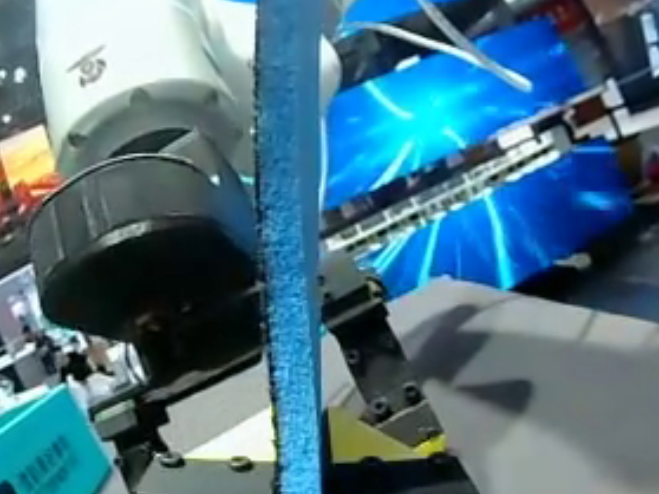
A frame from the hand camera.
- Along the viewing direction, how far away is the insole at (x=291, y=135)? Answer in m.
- About 0.063 metres from the camera.
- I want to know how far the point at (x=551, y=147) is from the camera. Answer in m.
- Maybe 2.528 metres.
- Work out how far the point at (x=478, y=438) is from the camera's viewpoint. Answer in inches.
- The camera is 14.0 inches from the point at (x=478, y=438).
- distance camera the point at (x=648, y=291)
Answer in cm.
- Looks like 198.3 centimetres.
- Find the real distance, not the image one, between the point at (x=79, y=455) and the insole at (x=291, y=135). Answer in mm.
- It comes to 652 millimetres.
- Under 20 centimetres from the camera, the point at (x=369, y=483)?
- Yes.
